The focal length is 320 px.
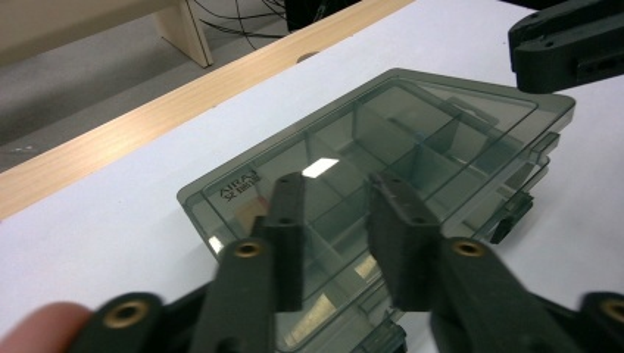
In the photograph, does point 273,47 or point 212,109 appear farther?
point 273,47

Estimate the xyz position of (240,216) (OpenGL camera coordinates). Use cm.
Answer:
(-4.5, -2.5, -20.1)

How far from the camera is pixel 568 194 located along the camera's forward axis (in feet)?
0.764

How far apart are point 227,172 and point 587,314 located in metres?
0.188

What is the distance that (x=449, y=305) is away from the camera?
6.4 centimetres

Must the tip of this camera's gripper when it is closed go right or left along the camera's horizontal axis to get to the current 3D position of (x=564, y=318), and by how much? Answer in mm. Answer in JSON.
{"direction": "right", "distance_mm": 38}

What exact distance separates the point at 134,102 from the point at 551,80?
173.0 centimetres

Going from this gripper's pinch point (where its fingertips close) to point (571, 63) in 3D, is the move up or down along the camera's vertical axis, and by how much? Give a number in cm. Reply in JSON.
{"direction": "up", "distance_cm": 5.4}

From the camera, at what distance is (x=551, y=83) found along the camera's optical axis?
13.6 cm

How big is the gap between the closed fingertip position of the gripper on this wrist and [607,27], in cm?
12.6

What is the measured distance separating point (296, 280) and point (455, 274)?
0.122ft

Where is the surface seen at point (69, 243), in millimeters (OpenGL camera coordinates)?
(-181, -50, -236)

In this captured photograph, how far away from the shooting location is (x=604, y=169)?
246 mm

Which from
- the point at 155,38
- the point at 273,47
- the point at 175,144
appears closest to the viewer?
the point at 175,144

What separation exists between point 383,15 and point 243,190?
40.5 centimetres

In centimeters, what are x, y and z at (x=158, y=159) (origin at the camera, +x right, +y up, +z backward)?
(-13.8, 1.6, -28.7)

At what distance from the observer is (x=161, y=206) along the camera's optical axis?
253mm

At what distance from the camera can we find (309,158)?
230 mm

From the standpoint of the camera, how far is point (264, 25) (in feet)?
6.299

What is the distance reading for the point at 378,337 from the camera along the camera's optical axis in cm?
14.7

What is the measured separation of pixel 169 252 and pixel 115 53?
212.5 centimetres

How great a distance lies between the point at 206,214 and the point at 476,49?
0.352 metres

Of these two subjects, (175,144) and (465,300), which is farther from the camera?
(175,144)

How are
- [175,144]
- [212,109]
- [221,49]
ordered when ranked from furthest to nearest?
[221,49], [212,109], [175,144]

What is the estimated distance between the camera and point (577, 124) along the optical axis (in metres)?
0.279

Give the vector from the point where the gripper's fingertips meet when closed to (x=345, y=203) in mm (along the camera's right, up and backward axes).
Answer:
(12, -10, -93)

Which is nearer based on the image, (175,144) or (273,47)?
(175,144)
